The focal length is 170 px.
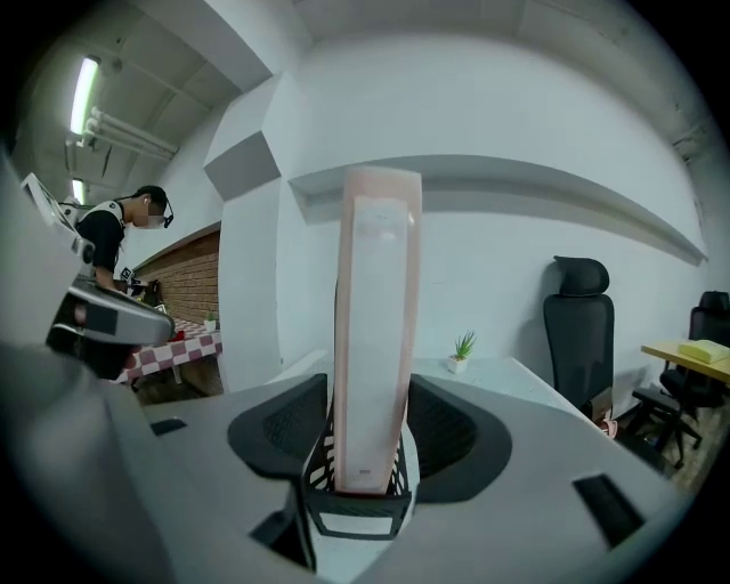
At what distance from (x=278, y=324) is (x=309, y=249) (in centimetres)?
36.6

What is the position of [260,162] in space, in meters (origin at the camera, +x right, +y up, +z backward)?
(-0.425, 0.526, -0.549)

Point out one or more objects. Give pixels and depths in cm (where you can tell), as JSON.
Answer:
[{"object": "file holder", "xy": [355, 517]}, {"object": "folder", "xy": [375, 341], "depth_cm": 8.9}, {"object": "person", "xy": [114, 245]}]

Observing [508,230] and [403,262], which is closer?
[403,262]

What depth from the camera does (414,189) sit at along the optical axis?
3.51 inches

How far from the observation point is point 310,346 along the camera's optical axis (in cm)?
77.4

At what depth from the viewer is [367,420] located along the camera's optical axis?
9.2cm

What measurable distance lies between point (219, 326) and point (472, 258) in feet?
5.04

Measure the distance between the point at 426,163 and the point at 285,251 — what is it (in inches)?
25.08

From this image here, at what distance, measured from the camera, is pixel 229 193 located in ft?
2.18

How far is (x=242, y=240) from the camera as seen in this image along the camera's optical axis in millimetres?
656

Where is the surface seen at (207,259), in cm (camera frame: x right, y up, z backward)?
(-118.4, 23.6, -102.6)

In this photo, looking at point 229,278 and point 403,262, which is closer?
point 403,262

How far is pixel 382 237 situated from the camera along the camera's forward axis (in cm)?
8.7

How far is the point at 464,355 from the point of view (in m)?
0.51

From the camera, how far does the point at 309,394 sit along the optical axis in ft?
0.28

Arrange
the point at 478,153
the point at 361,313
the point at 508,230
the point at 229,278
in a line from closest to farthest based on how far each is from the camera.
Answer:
the point at 361,313, the point at 478,153, the point at 508,230, the point at 229,278

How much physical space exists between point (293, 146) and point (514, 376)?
1.23 metres
